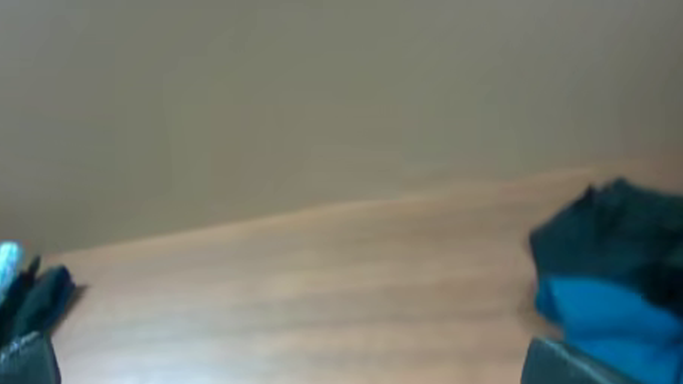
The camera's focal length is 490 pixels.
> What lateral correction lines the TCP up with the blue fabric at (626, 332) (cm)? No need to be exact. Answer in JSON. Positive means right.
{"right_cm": 26}
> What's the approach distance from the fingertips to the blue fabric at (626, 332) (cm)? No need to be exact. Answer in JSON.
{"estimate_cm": 23}
